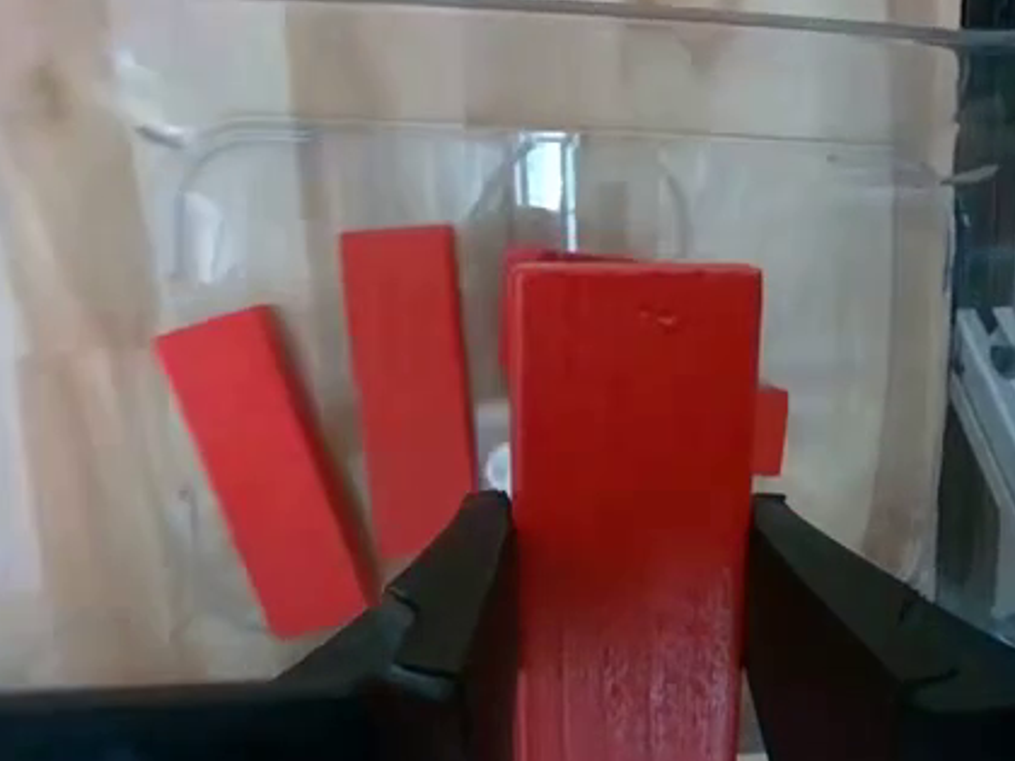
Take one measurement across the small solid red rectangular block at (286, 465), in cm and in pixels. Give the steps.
Physical size ≈ 3.2 cm
Edge pixels: (215, 494), (325, 450)
Apparent size = √((325 - 215)² + (494 - 450)²) = 118 px
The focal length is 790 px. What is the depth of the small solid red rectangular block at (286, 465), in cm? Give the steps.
Depth = focal length · physical size / apparent size = 790 · 3.2 / 118 = 21.4 cm
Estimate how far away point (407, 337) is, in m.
0.208
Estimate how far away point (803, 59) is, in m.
0.219
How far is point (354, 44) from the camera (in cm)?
20.9
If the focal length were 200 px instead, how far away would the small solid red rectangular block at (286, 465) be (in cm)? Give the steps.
Depth = focal length · physical size / apparent size = 200 · 3.2 / 118 = 5.4 cm
